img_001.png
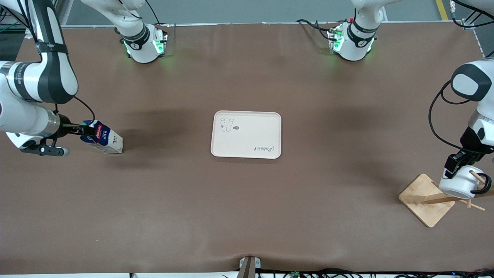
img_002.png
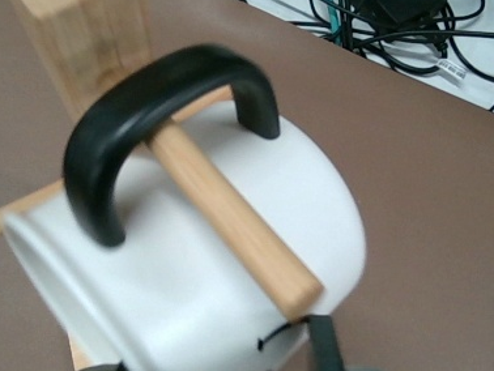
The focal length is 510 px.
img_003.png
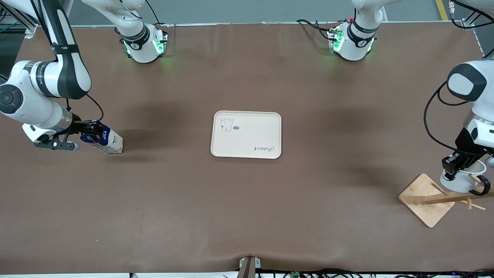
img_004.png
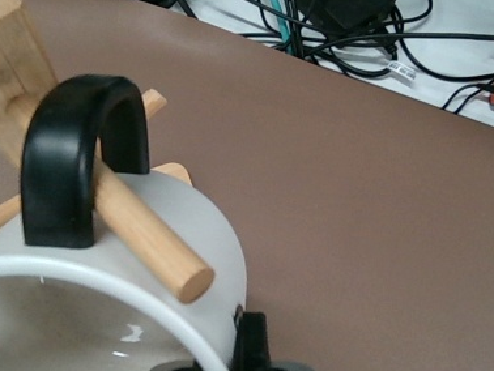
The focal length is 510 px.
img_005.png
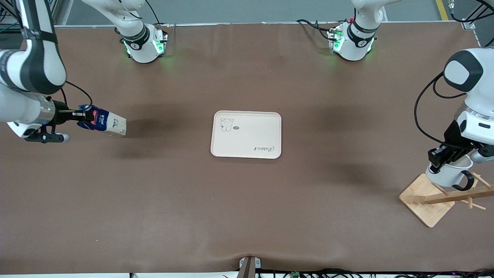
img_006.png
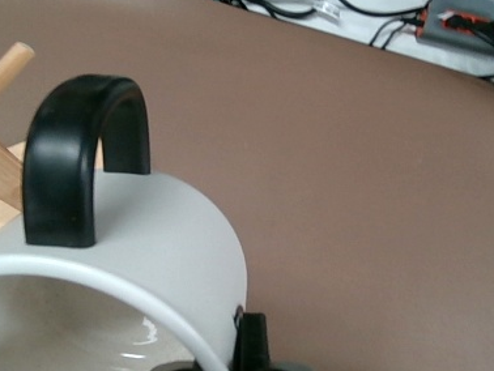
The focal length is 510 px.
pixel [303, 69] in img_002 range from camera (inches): 19.5
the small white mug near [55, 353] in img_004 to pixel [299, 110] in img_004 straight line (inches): 14.2
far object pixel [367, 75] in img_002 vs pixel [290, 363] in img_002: pixel [367, 75] in img_002
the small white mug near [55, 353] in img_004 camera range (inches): 7.4
